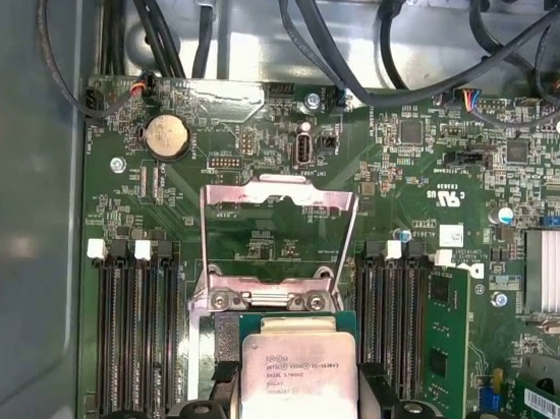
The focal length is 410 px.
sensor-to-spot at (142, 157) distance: 19.7 centimeters
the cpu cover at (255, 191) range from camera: 19.8 centimeters
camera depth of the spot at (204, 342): 19.4 centimeters
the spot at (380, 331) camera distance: 19.9 centimeters
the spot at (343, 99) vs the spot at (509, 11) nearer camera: the spot at (343, 99)
